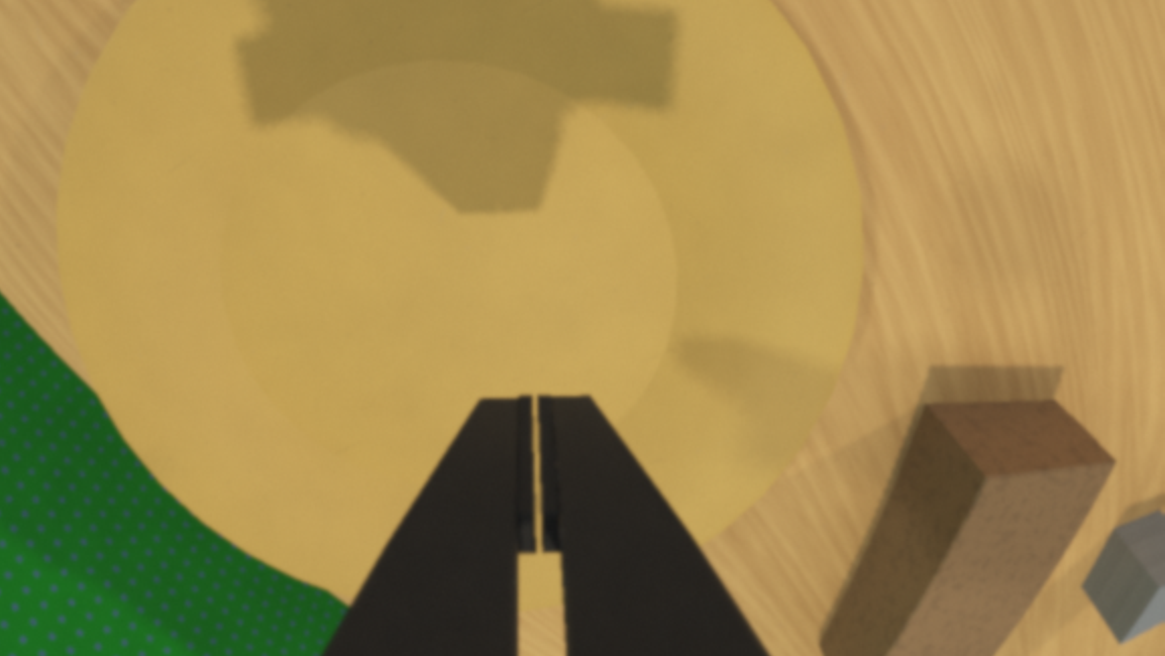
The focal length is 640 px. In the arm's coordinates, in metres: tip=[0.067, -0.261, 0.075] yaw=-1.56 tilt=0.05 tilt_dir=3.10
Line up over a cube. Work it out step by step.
Cube: at (1131, 578)
Where the gripper would land: (531, 283)
Offset right in the picture ≈ 0.300 m
Offset up in the picture ≈ -0.144 m
Picture right, in the arm's axes = (cos(yaw), sin(yaw)) = (cos(-1.56), sin(-1.56)) = (0.011, -1.000)
Picture up, in the arm's axes = (-sin(yaw), cos(yaw)) = (1.000, 0.011)
Move = offset right × picture right + offset up × picture up = 0.300 × (0.011, -1.000) + (-0.144) × (1.000, 0.011) = (-0.141, -0.302) m
Goal = tip + move = (0.067, -0.261) + (-0.141, -0.302) = (-0.074, -0.563) m
Length of the move = √((-0.141)² + (-0.302)²) = 0.333 m
Lined up before the move (within 0.02 m)? 0.333 ≥ 0.02, so no
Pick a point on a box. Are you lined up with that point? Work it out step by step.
Box: at (962, 548)
Where the gripper would land: (531, 283)
Offset right in the picture ≈ 0.132 m
Offset up in the picture ≈ -0.073 m
Picture right, in the arm's axes = (cos(yaw), sin(yaw)) = (cos(-1.56), sin(-1.56)) = (0.011, -1.000)
Picture up, in the arm's axes = (-sin(yaw), cos(yaw)) = (1.000, 0.011)
Move = offset right × picture right + offset up × picture up = 0.132 × (0.011, -1.000) + (-0.073) × (1.000, 0.011) = (-0.072, -0.133) m
Goal = tip + move = (0.067, -0.261) + (-0.072, -0.133) = (-0.005, -0.394) m
Length of the move = √((-0.072)² + (-0.133)²) = 0.151 m
Lined up (within 0.02 m)? 0.151 ≥ 0.02, so no
